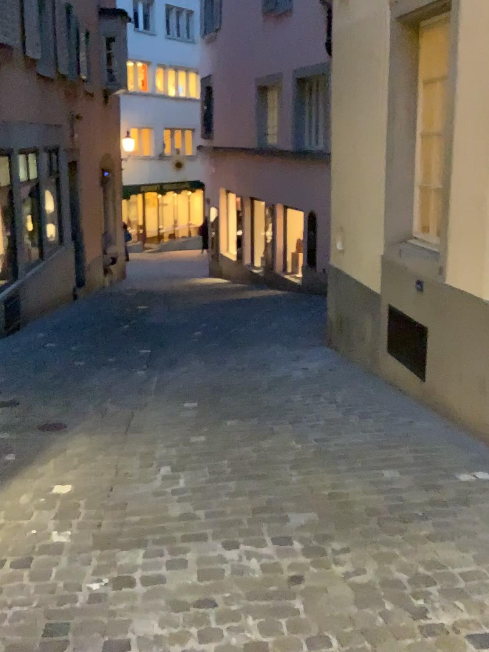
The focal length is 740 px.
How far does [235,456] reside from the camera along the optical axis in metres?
4.19

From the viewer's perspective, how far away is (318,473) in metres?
3.87

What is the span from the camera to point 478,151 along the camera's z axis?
421cm

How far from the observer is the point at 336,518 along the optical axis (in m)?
3.29

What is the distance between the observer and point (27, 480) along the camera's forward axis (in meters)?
3.80

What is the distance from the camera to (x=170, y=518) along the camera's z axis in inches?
131

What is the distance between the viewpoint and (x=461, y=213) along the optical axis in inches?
176

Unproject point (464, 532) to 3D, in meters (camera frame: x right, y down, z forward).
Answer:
(0.91, 0.85, 3.07)

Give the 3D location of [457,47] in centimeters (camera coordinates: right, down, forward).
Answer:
(131, -171, 438)

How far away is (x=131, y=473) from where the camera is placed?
3921mm

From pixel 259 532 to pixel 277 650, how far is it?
2.81 feet

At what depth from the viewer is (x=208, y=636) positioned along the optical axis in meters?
2.41

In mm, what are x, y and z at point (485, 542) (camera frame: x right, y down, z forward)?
(958, 861, 2969)

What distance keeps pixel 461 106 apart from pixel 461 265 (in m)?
0.98
